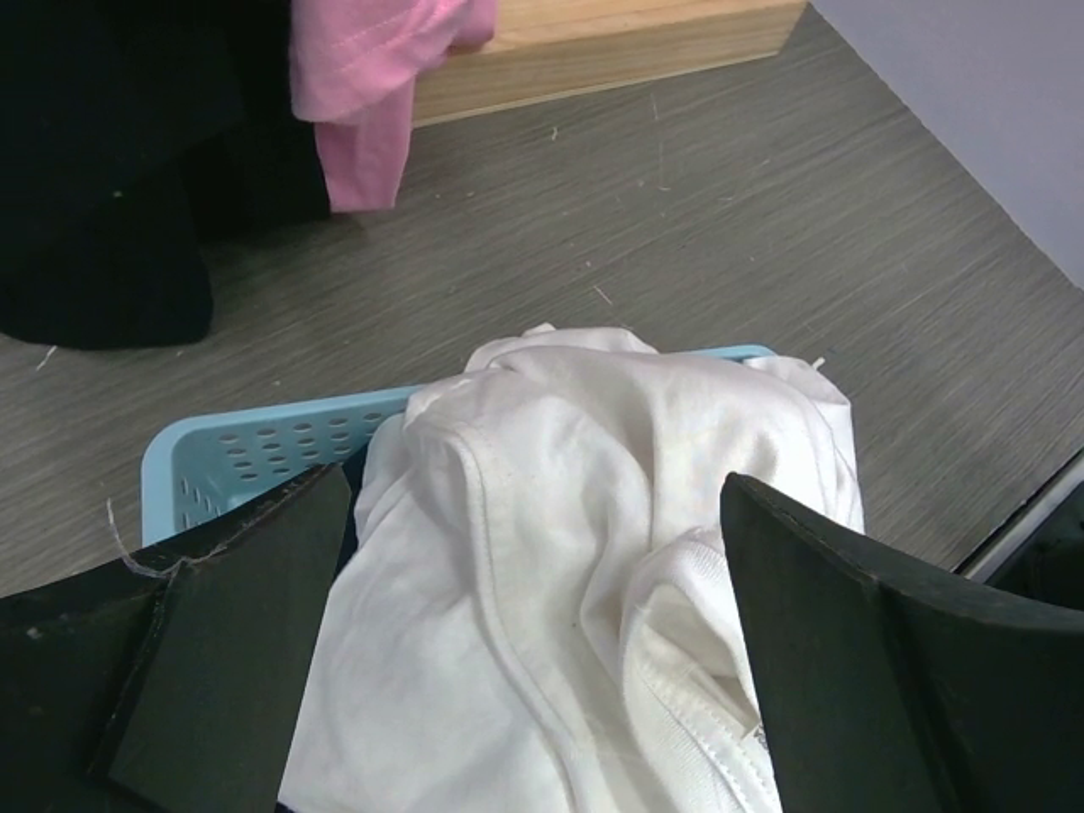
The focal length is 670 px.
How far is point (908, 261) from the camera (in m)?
0.51
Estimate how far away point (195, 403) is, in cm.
34.9
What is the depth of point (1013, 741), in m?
0.06
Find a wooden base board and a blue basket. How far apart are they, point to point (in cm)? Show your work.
Wooden base board: pixel (554, 49), depth ≈ 45.0 cm
Blue basket: pixel (209, 464), depth ≈ 28.8 cm
Difference in the image plane ≈ 31.0 cm
Depth difference = 45.0 - 28.8 = 16.2 cm
Straight-line distance = √(difference in the image plane² + depth difference²) = √(31.0² + 16.2²) = 35.0 cm
